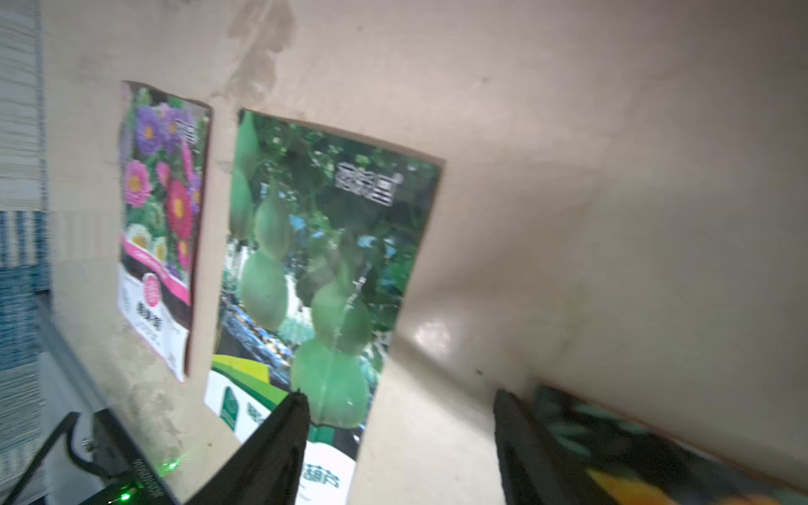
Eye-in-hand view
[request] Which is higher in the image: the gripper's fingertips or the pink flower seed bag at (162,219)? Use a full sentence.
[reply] The pink flower seed bag at (162,219) is higher in the image.
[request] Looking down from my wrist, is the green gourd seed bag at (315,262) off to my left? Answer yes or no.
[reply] yes
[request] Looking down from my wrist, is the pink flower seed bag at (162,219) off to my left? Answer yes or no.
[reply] yes
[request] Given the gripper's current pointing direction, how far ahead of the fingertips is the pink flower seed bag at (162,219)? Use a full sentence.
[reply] The along-axis distance from the fingertips to the pink flower seed bag at (162,219) works out to 12.0 cm.
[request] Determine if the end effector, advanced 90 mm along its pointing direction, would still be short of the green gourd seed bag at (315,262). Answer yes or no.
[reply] no
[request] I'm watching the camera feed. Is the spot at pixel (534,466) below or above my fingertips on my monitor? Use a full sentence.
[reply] The spot at pixel (534,466) appears below the fingertips in the photo.
